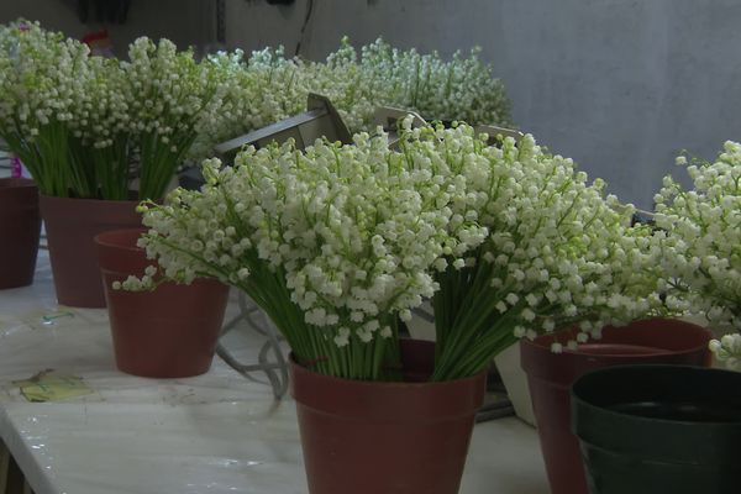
In the real world, the longest dimension of the muguet bouquet seen at (x=405, y=247) is about 0.4 meters.
In the real world, the longest dimension of the terracotta pot seen at (x=158, y=314) is about 0.2 meters.
